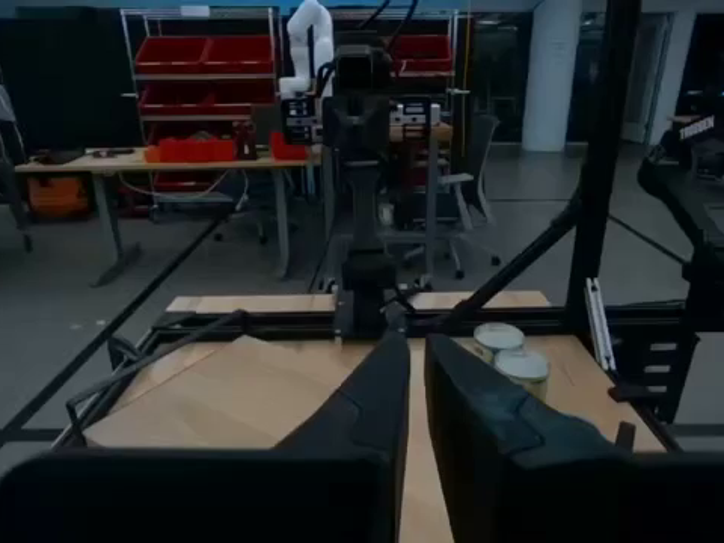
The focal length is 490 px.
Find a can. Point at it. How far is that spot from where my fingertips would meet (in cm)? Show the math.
Where the fingertips would meet: at (425, 361), depth ≈ 11.0 cm
Can: at (500, 338), depth ≈ 64.5 cm
Ahead = object depth - fingertip depth = 64.5 - 11.0 = 53.5 cm
Right of the fingertips ≈ 14.8 cm
Down from the fingertips ≈ 6.3 cm
Straight-line distance = sqrt(ahead^2 + right^2 + down^2) = sqrt(53.5^2 + 14.8^2 + 6.3^2) = 55.9 cm
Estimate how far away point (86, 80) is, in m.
3.754
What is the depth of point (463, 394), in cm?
7.8
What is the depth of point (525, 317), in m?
0.899
